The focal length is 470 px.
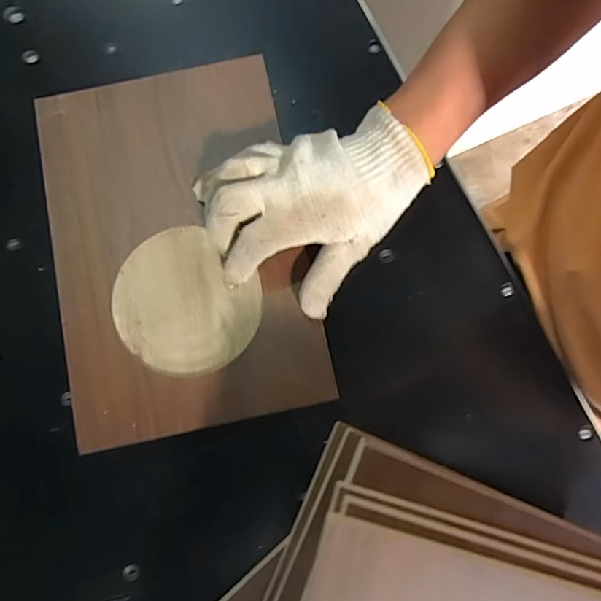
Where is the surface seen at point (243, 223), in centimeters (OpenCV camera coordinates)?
(-4.2, -5.6, 34.8)

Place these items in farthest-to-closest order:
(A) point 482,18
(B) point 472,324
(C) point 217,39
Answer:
(C) point 217,39 > (B) point 472,324 > (A) point 482,18

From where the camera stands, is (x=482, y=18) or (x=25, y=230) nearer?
(x=482, y=18)

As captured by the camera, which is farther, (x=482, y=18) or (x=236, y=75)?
(x=236, y=75)

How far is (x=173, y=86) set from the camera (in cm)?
41.7

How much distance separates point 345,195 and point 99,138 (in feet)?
0.732

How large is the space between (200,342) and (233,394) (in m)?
0.049

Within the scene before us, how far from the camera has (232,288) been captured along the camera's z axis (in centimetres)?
37.6

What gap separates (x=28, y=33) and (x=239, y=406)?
0.405m

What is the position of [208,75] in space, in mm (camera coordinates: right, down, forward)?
(-81, -197, 418)

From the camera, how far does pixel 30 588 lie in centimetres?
34.9

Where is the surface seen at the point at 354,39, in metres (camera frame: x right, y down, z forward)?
(0.049, -0.240, 0.439)

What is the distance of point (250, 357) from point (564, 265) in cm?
24.2

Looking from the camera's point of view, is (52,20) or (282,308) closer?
(282,308)

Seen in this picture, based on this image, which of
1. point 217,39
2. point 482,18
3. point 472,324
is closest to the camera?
point 482,18

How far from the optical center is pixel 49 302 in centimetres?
39.5

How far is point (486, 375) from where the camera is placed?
0.392m

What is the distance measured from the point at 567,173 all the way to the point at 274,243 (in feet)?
0.732

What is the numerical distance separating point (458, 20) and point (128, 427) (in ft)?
1.284

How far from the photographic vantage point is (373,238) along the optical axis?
0.367 metres

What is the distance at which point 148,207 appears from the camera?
15.32 inches

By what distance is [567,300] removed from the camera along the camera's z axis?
0.349 meters

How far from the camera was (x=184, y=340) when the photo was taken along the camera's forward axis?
0.369 metres
